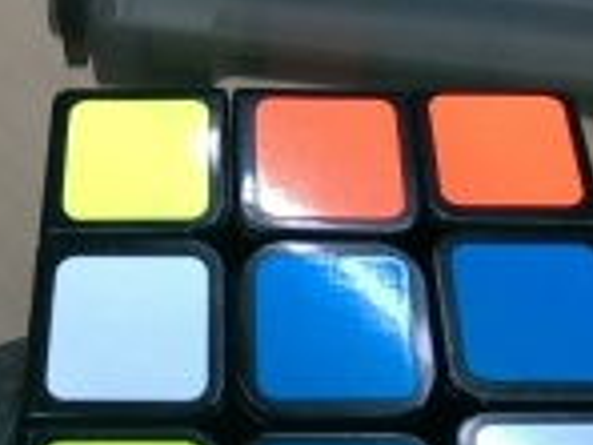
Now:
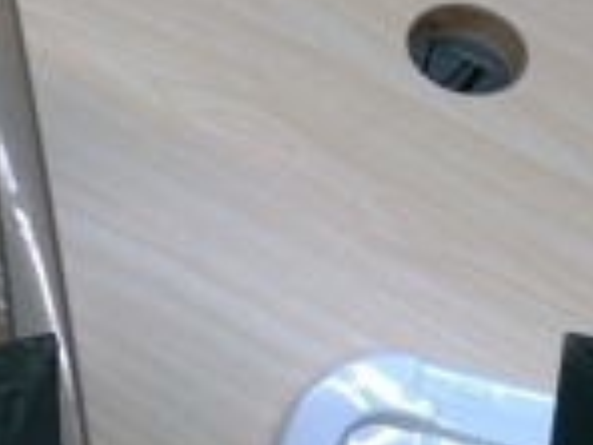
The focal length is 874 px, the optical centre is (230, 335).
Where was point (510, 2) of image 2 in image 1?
out of view
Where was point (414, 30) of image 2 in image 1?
out of view
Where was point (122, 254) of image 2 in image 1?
out of view
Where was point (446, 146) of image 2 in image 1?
out of view
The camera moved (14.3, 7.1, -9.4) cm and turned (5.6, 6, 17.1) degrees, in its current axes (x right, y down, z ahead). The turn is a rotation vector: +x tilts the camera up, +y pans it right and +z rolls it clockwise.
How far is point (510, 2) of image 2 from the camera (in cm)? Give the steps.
Same point in image 1: out of view, so can't triangulate
Depth ≈ 36.8 cm
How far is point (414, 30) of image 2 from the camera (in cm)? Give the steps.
Same point in image 1: out of view, so can't triangulate
Depth ≈ 36.3 cm
